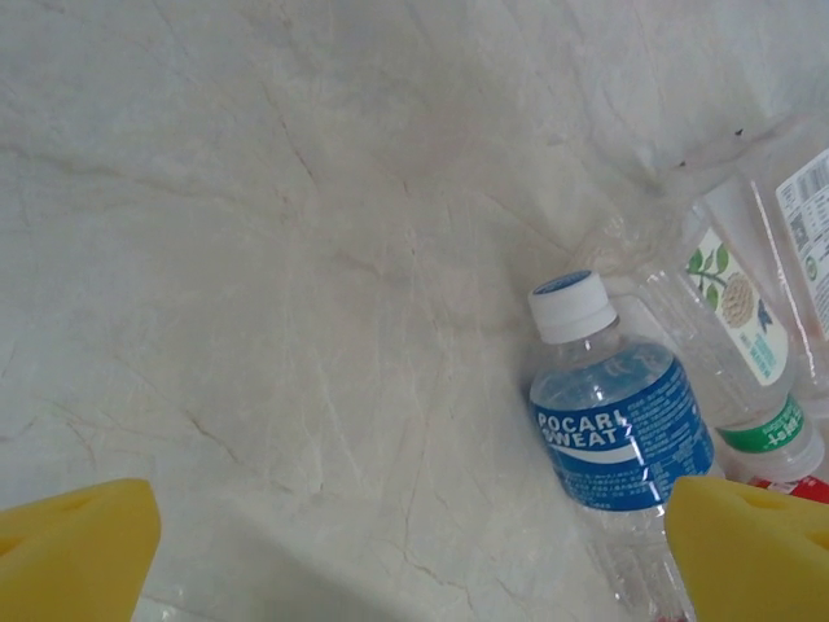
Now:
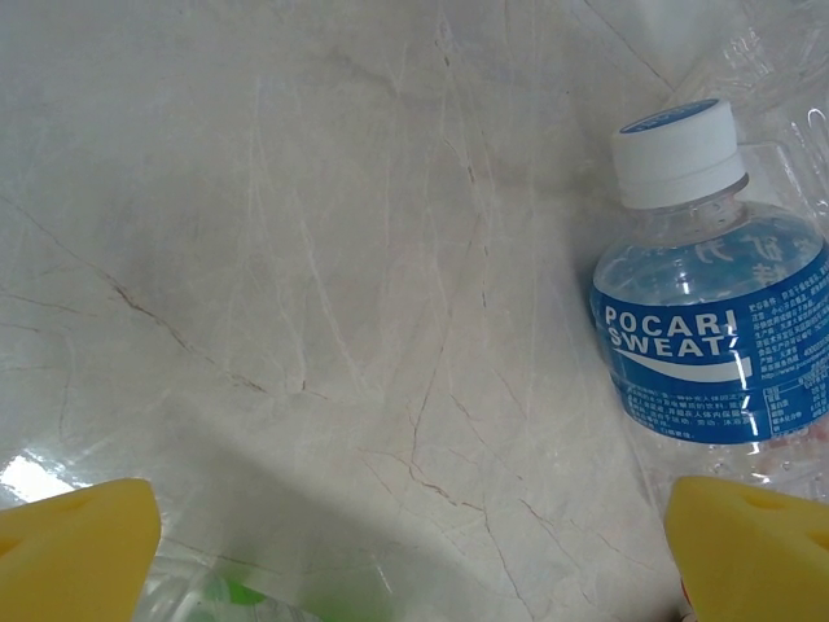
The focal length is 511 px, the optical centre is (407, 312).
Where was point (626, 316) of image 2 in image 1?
[552, 419]
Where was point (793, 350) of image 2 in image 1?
[663, 435]
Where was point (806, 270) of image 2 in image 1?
[661, 379]
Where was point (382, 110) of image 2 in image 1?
[372, 287]
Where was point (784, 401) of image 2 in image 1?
[666, 472]
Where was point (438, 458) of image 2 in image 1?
[425, 543]
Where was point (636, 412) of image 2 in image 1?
[573, 493]
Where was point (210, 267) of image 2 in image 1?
[256, 401]
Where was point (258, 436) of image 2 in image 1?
[288, 529]
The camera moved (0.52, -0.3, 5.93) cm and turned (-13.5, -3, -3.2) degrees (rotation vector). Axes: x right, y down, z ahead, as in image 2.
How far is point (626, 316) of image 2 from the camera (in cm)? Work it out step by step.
Match in image 1: (552, 419)
Lens distortion: small
Without the rotation = (552, 419) rotated by (13.5, 3, 3.2) degrees = (575, 306)
Disparity in x = 575 - 626 = -51 px
Pixels from centre = 575 - 407 = 168 px
Depth = (focal length * move right - pixels from centre * move ahead) / disparity = (511 * 0.52 - 168 * 5.93) / (-51) = (265.72 - 996.24) / (-51) = -730.52 / (-51) = 14.3 cm
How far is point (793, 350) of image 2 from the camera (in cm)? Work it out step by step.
Match in image 1: (663, 435)
Lens distortion: small
Without the rotation = (663, 435) rotated by (13.5, 3, 3.2) degrees = (685, 329)
Disparity in x = 685 - 793 = -108 px
Pixels from centre = 685 - 407 = 278 px
Depth = (focal length * move right - pixels from centre * move ahead) / disparity = (511 * 0.52 - 278 * 5.93) / (-108) = (265.72 - 1648.54) / (-108) = -1382.82 / (-108) = 12.8 cm
